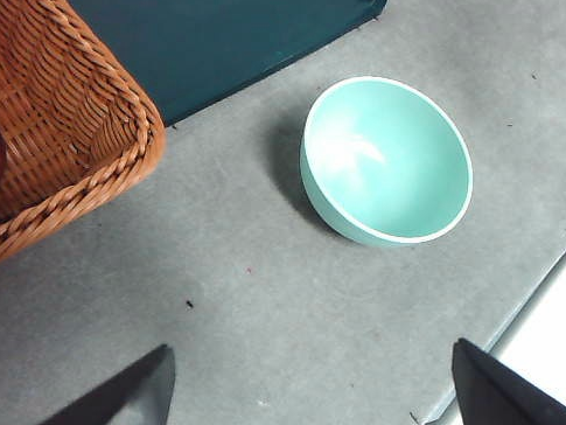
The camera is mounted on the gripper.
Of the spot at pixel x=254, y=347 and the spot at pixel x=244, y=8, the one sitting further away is the spot at pixel x=244, y=8.
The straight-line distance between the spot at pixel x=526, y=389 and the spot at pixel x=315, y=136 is 29.3 cm.
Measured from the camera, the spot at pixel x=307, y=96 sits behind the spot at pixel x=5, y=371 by 13.0 cm.
